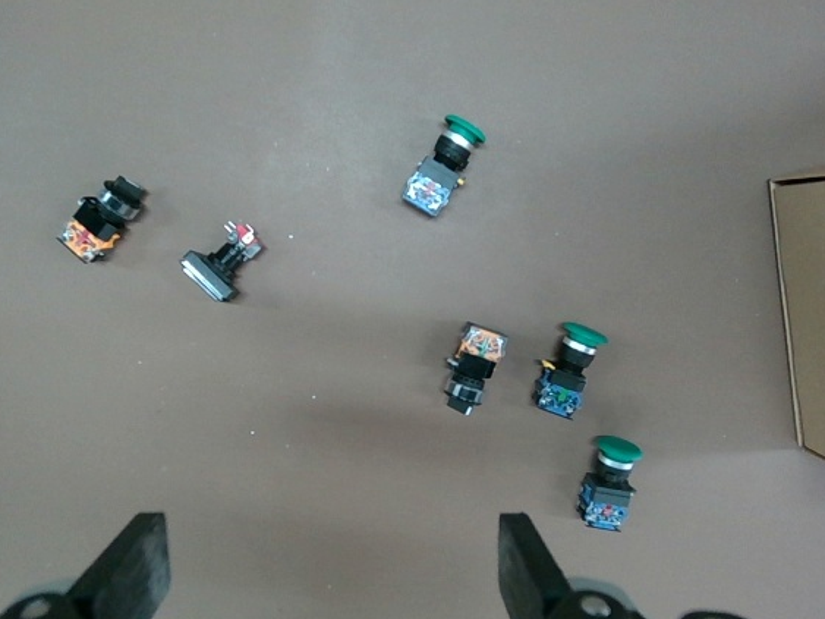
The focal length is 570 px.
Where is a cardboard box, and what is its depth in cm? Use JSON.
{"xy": [802, 197], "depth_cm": 44.3}
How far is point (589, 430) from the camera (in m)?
0.52
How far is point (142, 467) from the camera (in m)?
0.54
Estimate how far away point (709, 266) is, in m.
0.49
